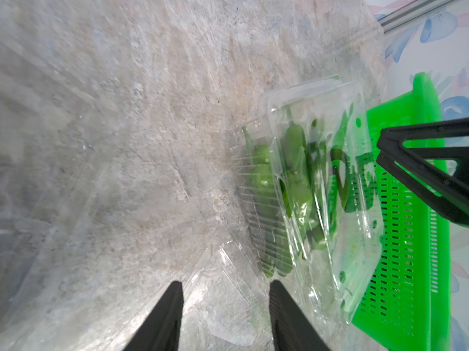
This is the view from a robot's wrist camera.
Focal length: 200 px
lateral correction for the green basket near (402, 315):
right
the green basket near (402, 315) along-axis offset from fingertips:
7.7 cm
